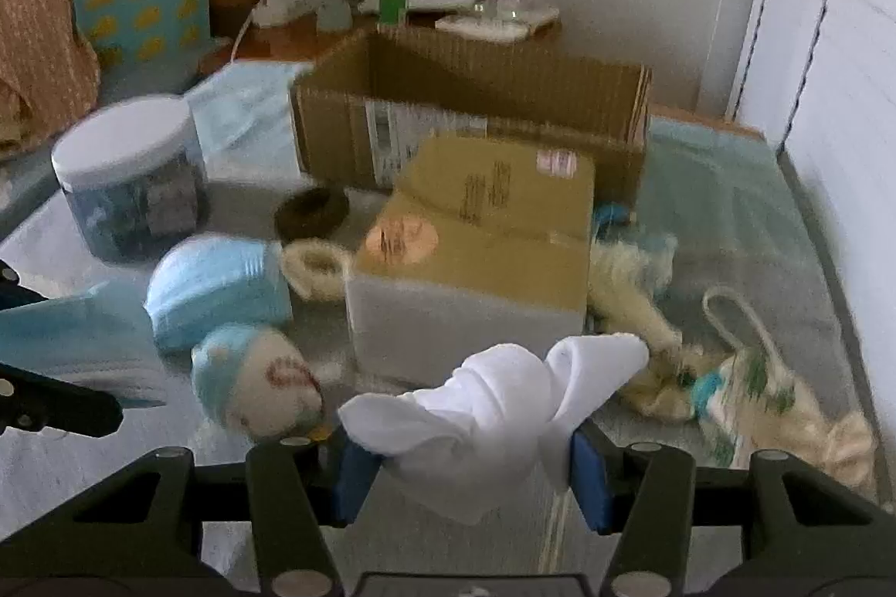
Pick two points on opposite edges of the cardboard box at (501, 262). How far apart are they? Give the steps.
Physical size ≈ 9.3 cm
Edges: (358, 254), (587, 268)
Size in the image = √((587 - 358)² + (268 - 254)²) = 229 px
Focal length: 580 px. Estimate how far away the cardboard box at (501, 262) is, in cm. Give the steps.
Distance = focal length × physical size / size in the image = 580 × 9.3 / 229 = 23.6 cm
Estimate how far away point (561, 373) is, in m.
0.136
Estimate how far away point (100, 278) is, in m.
0.301
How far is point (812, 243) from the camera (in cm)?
37.3
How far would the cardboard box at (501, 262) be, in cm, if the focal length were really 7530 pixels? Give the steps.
Distance = focal length × physical size / size in the image = 7530 × 9.3 / 229 = 305.8 cm
